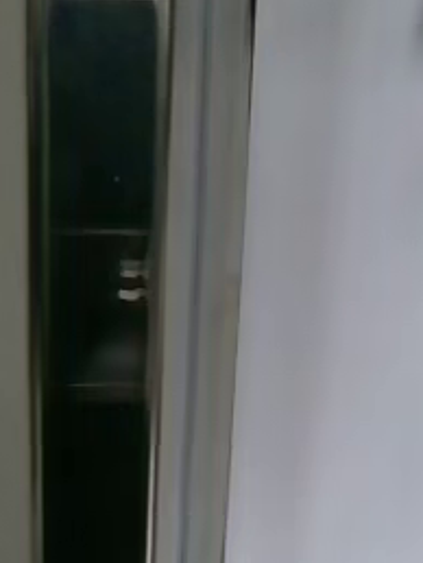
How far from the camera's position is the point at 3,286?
10.6 cm

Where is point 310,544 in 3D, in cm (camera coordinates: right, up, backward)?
(1.3, -3.6, -12.0)

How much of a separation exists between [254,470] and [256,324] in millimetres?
21

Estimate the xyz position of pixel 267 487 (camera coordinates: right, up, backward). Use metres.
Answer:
(0.007, -0.028, -0.118)

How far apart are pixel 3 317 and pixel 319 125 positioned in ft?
0.149

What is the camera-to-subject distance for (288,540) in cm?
12.0

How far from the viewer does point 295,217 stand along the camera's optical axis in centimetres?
10.8

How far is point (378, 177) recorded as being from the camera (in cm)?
10.8

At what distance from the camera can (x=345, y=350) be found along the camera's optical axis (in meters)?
0.113

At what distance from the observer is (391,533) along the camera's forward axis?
12.1 cm

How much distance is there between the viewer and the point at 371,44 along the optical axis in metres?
0.104

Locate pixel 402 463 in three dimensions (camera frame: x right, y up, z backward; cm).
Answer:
(2.5, -2.4, -11.8)

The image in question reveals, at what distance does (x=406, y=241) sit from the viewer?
11.0 centimetres

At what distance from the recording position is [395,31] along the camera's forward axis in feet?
0.339
